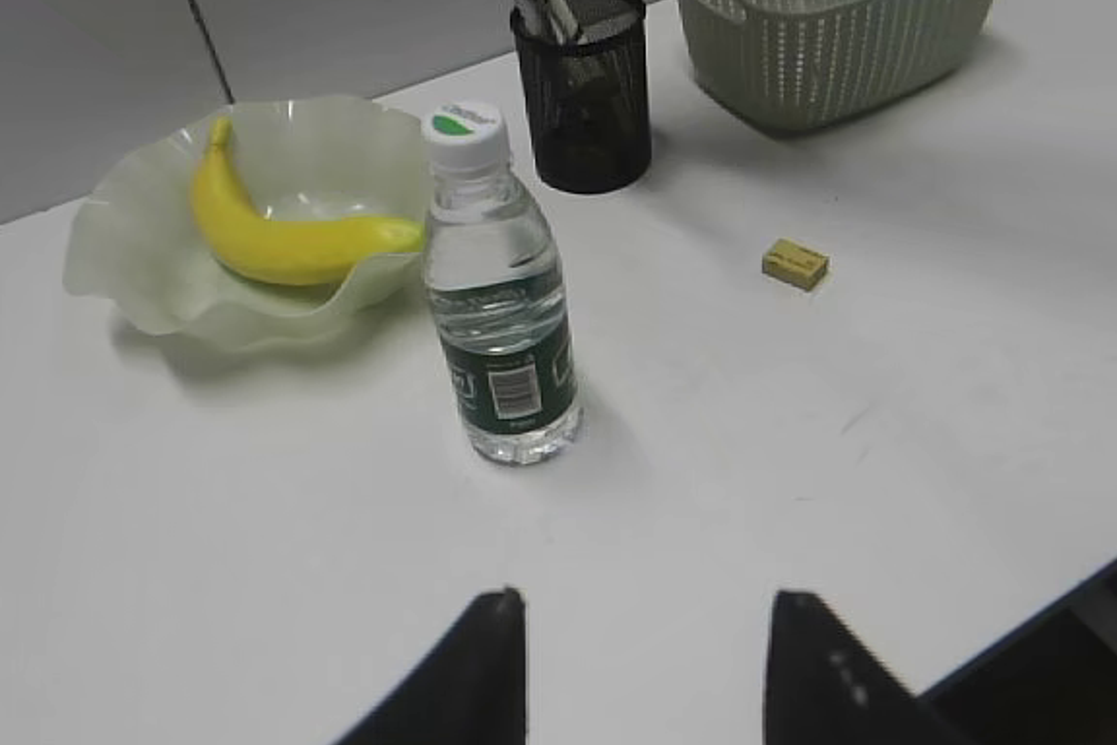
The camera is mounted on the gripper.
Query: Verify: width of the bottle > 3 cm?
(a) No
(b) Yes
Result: b
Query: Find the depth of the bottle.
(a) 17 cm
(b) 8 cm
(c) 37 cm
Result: c
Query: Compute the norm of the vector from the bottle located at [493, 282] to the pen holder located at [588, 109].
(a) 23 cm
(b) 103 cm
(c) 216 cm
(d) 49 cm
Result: a
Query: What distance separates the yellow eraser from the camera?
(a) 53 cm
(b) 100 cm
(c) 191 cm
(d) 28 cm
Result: a
